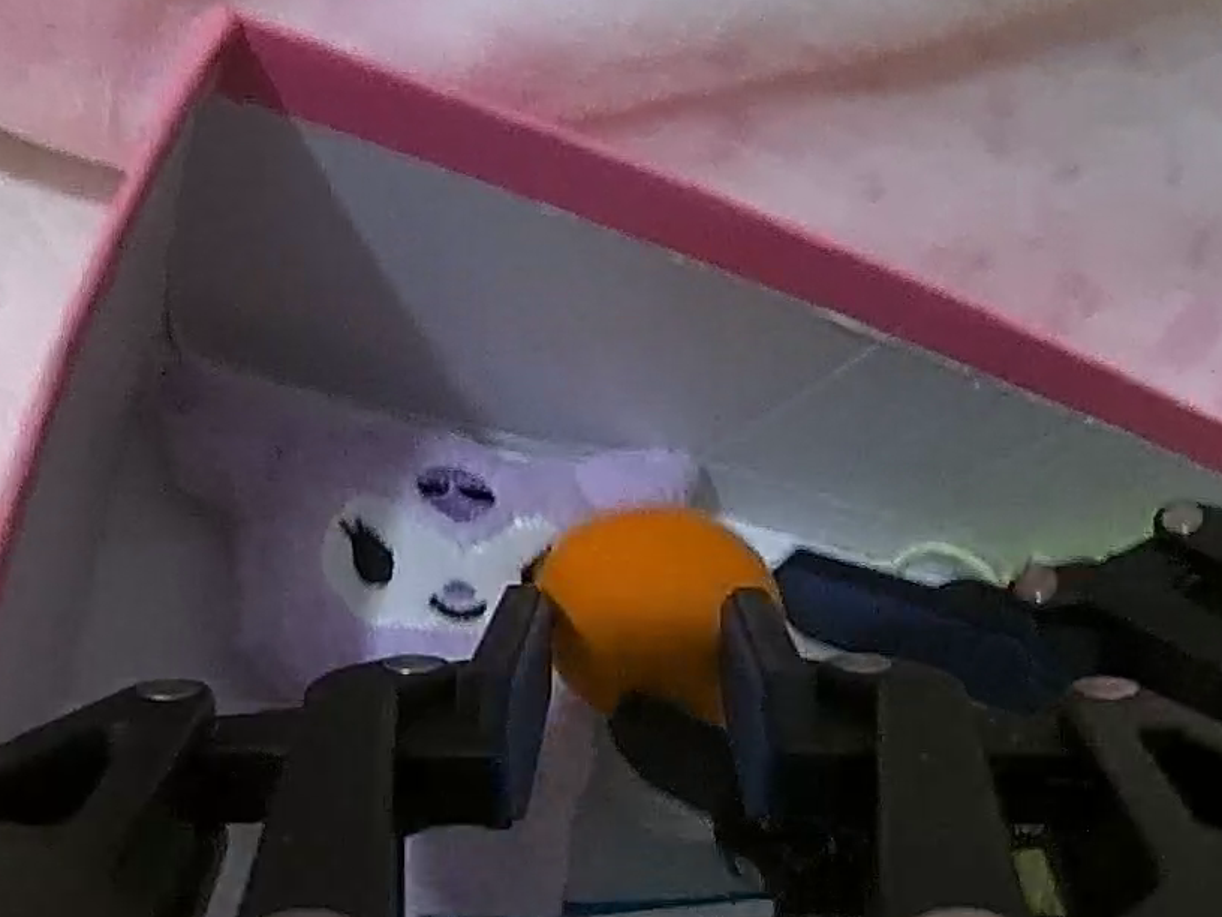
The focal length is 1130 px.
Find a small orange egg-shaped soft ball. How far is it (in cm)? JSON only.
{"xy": [655, 622], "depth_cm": 15.7}
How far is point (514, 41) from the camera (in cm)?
17.9
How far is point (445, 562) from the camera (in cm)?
19.5
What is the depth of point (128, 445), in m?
0.195
